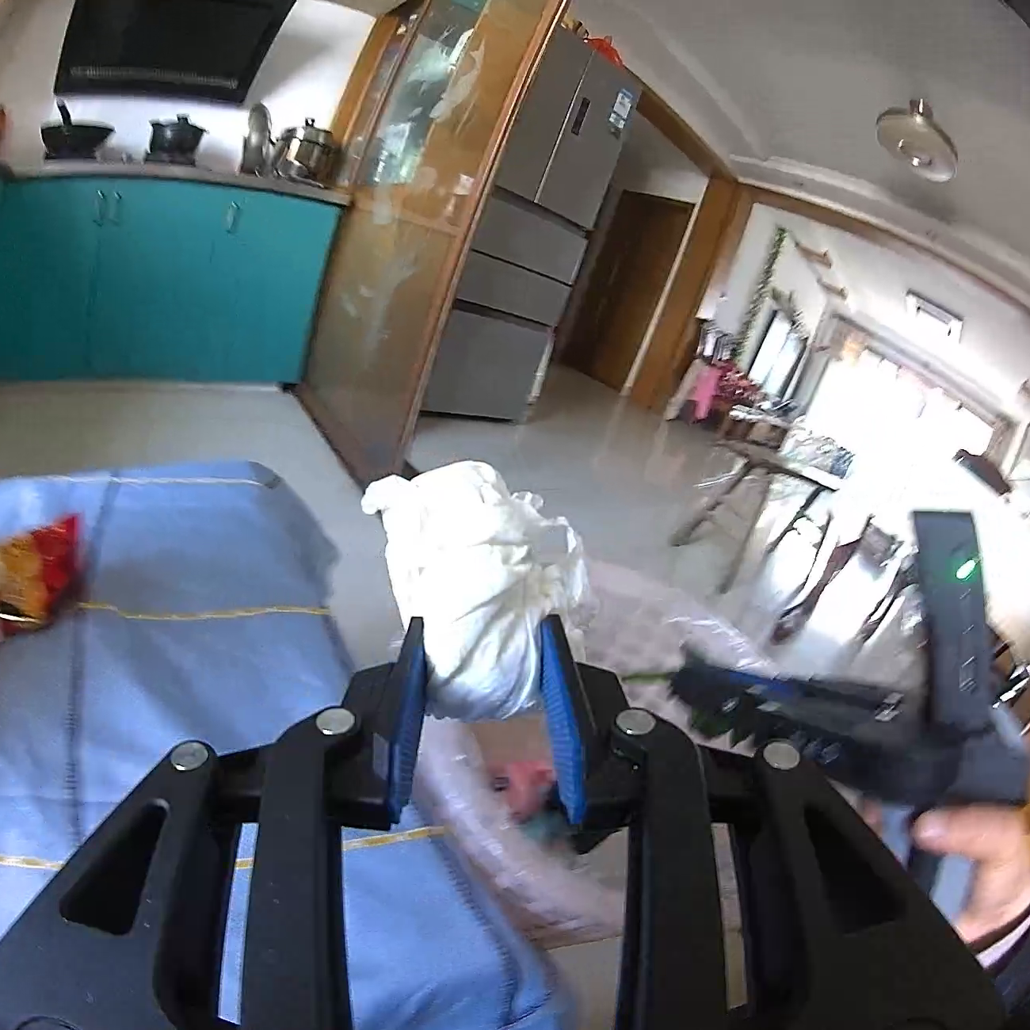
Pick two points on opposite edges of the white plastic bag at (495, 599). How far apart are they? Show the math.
True size ≈ 6.4 cm
Endpoints: (452, 464), (531, 708)
Size in pixels = √((531 − 452)² + (708 − 464)²) = 256 px
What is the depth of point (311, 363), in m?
1.66
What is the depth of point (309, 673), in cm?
24.0
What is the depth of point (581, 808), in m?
0.06
